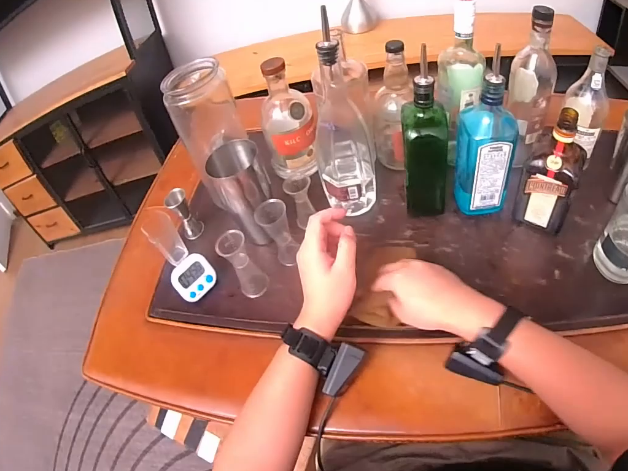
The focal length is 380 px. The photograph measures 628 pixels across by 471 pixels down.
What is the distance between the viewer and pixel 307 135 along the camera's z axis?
0.625m

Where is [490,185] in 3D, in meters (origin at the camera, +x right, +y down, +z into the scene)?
(0.257, -0.074, 0.508)

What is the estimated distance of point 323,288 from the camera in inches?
17.00

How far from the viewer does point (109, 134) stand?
59.98 inches

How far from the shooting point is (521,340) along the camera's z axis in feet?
1.095

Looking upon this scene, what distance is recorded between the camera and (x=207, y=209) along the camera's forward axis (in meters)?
0.729

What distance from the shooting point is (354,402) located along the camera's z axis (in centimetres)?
43.9

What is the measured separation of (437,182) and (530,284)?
20.5 cm

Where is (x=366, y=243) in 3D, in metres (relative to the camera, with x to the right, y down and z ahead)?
(0.082, 0.013, 0.584)

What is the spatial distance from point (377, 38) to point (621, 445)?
5.028 feet

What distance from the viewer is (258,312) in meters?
0.612

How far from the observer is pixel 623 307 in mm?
404

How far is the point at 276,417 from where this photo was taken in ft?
1.275

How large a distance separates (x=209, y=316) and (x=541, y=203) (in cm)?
54.3

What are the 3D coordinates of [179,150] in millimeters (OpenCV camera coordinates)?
(-323, -186, 829)
